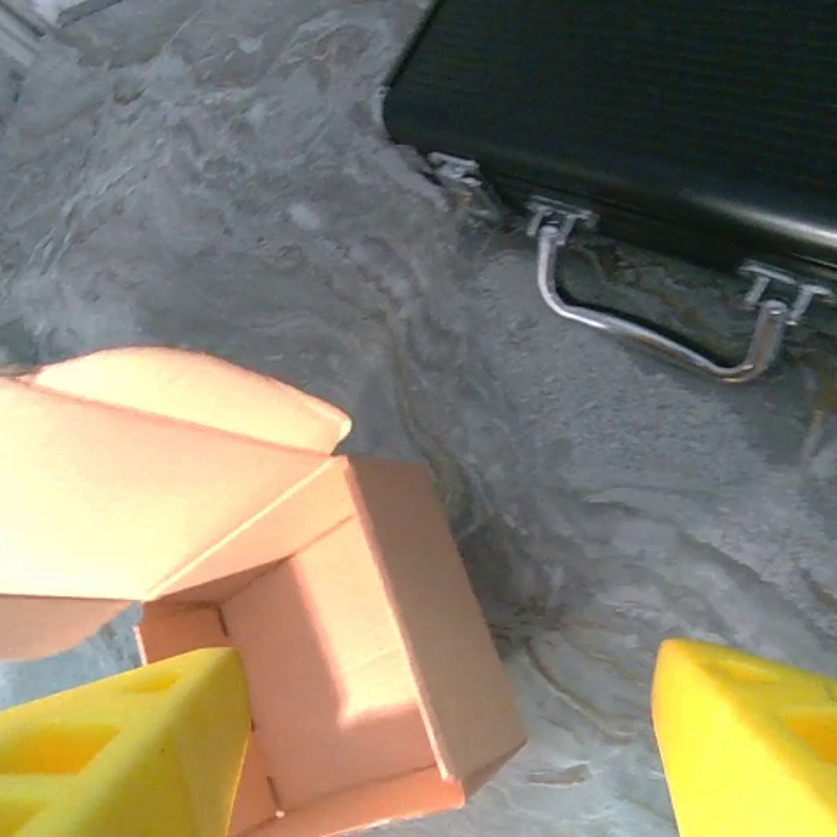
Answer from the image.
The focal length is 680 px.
I need the approach-axis distance from the fingertips to the cardboard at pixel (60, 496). 4.2 in.
Quick one: lateral offset from the jaws to the cardboard? 4.6 in to the left.
